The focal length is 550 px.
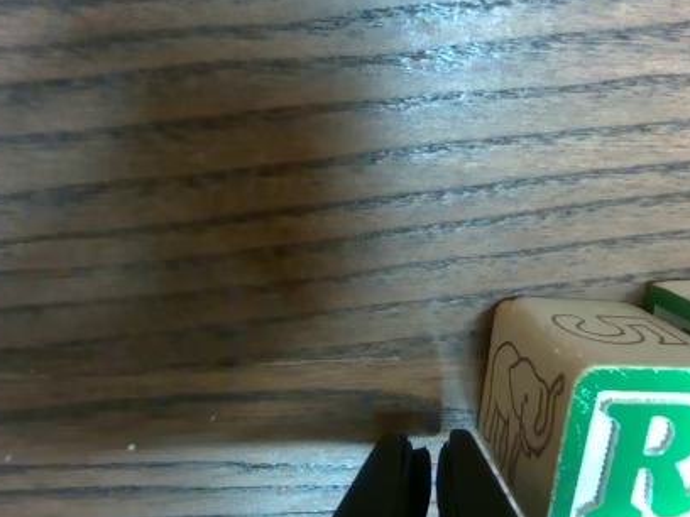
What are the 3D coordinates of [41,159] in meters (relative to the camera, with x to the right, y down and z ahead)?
(-0.044, -0.015, 0.087)

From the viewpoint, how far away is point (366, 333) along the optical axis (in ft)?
0.317

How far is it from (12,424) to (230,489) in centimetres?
3.7

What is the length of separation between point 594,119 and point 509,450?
0.189 ft

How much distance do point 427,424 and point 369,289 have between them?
2.9 cm

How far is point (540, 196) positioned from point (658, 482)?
0.159 feet

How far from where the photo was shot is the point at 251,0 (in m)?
0.083

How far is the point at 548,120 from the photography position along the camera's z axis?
90mm

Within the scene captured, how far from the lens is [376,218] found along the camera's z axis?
0.302 ft

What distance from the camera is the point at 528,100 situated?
89 millimetres

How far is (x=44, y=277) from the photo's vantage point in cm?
9.1

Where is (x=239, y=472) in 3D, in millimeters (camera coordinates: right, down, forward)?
(-19, 39, 101)

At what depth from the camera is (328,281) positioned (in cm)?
9.4

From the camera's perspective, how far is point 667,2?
8.6cm

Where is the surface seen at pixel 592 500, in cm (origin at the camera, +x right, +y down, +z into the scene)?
(3.5, 3.4, 7.3)

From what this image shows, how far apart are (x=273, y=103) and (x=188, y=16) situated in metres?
0.017

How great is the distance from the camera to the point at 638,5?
8.6 cm

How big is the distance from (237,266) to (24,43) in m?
0.043
